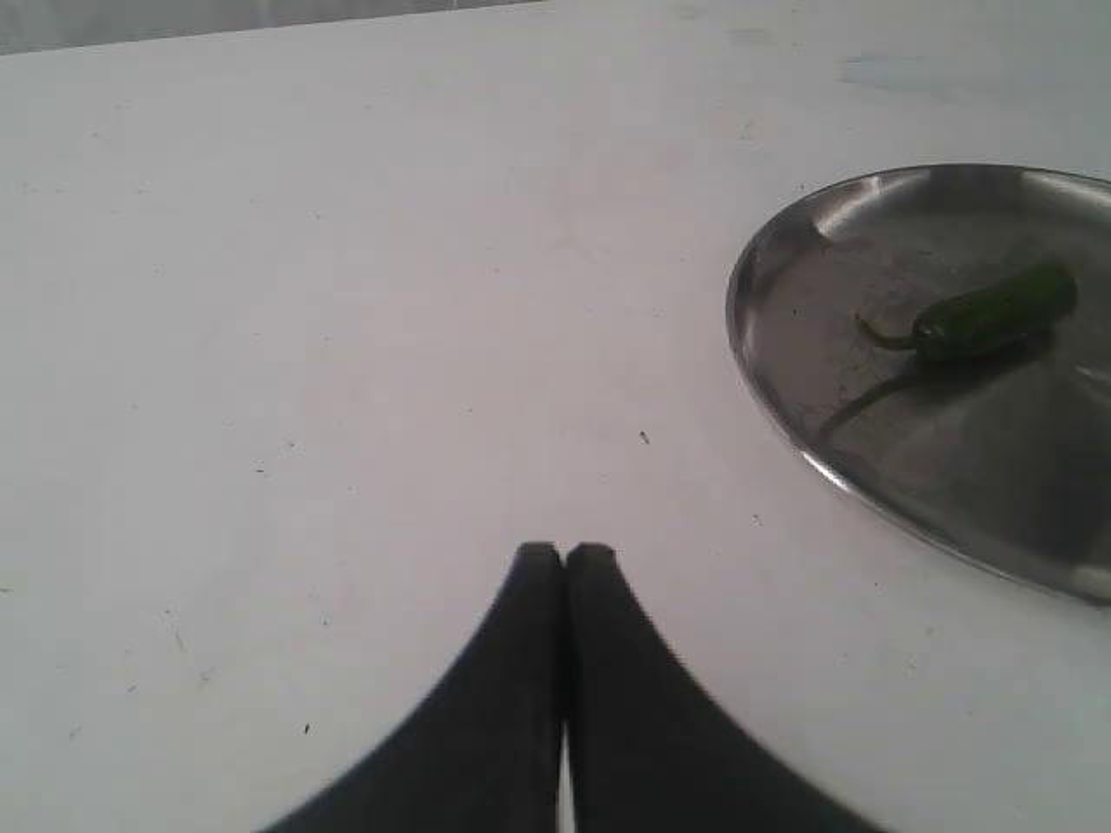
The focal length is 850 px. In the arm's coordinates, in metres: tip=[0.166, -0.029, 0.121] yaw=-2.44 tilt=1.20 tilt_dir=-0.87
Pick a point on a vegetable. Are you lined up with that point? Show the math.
Vegetable: pixel (993, 309)
Going straight down, the gripper lands: below the image
Error right in the image ≈ 0.166 m
Error up in the image ≈ 0.193 m
Image right, in the arm's axes = (cos(yaw), sin(yaw)) = (cos(-2.44), sin(-2.44)) = (-0.764, -0.645)
Image up, in the arm's axes = (-sin(yaw), cos(yaw)) = (0.645, -0.764)
Move = error right * image right + error up * image up = 0.166 * (-0.764, -0.645) + 0.193 * (0.645, -0.764) = (-0.002, -0.255) m
Goal = tip + move = (0.166, -0.029) + (-0.002, -0.255) = (0.164, -0.284) m
Length of the move = sqrt((-0.002)^2 + (-0.255)^2) = 0.255 m
Lined up (within 0.02 m)? 0.255 >= 0.02, so no
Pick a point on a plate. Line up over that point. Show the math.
Plate: pixel (868, 443)
Going straight down, the gripper lands: below the image
Error right in the image ≈ 0.110 m
Error up in the image ≈ 0.143 m
Image right, in the arm's axes = (cos(yaw), sin(yaw)) = (cos(-2.44), sin(-2.44)) = (-0.764, -0.645)
Image up, in the arm's axes = (-sin(yaw), cos(yaw)) = (0.645, -0.764)
Move = error right * image right + error up * image up = 0.110 * (-0.764, -0.645) + 0.143 * (0.645, -0.764) = (0.008, -0.180) m
Goal = tip + move = (0.166, -0.029) + (0.008, -0.180) = (0.174, -0.209) m
Length of the move = sqrt(0.008^2 + (-0.180)^2) = 0.180 m
Lined up to begin with (within 0.02 m)? 0.180 >= 0.02, so no
